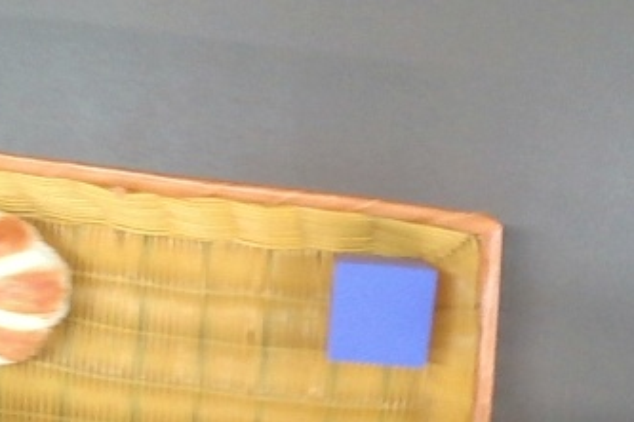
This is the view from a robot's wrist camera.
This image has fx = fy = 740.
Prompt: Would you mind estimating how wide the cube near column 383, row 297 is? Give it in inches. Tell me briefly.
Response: 2.4 inches or so.

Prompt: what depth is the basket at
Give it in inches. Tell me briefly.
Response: Estimated at 20.1 inches.

